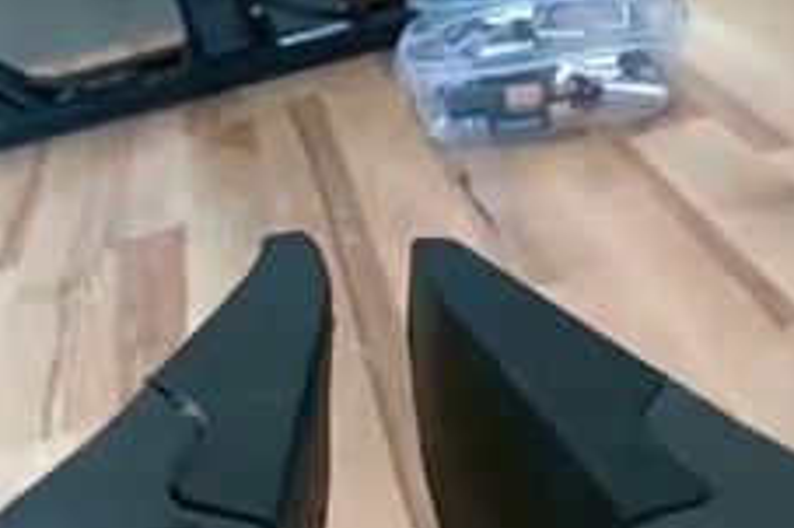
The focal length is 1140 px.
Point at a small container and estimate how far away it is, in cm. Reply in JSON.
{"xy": [543, 36], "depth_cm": 62.6}
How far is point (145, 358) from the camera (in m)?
0.47
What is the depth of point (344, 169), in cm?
59.9
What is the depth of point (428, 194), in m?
0.55
